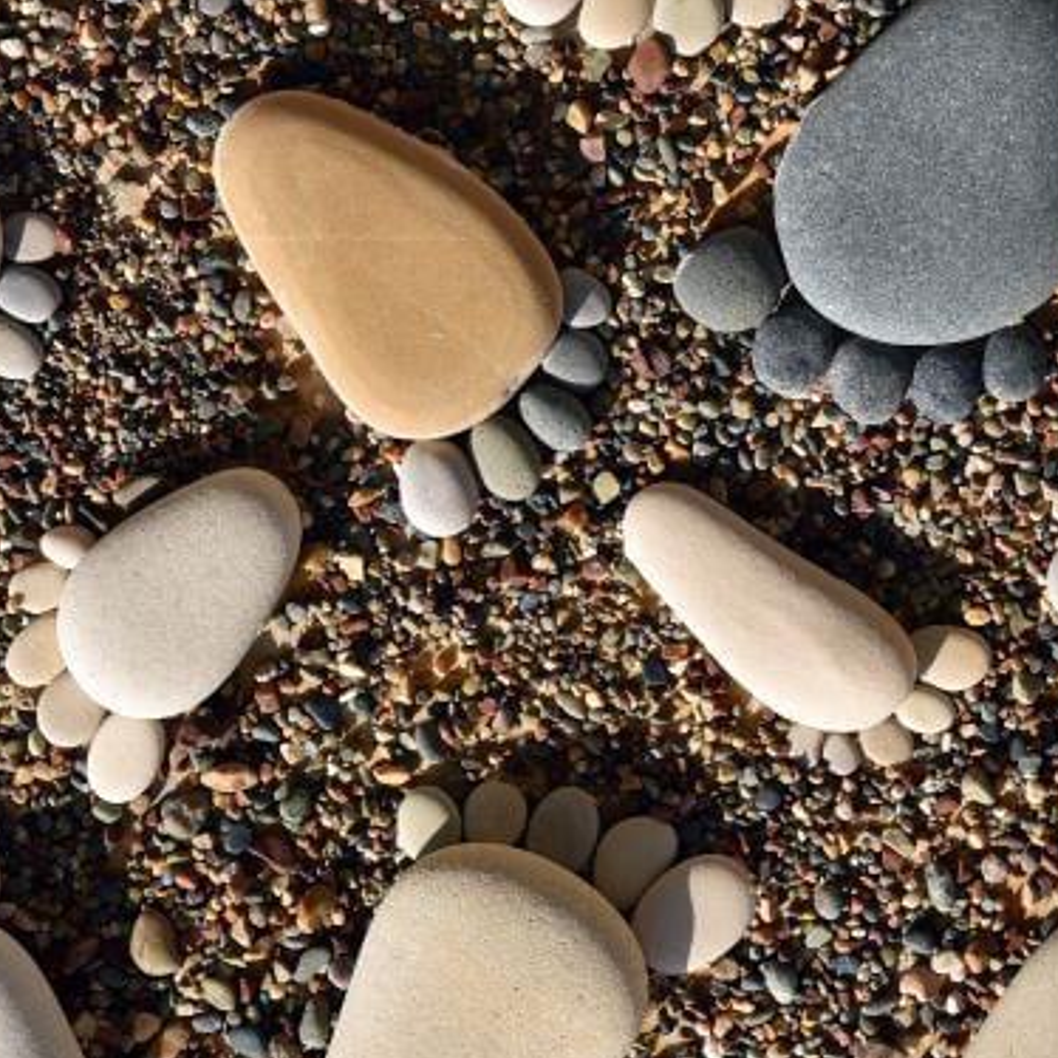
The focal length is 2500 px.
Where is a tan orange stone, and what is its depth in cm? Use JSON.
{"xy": [388, 261], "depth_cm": 65.4}
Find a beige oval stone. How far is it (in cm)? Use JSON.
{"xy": [462, 1039], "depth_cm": 66.2}
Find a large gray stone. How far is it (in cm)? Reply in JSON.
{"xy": [954, 159], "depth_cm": 64.9}
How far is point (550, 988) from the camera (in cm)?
66.0
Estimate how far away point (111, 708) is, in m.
0.672
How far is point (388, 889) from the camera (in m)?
0.678
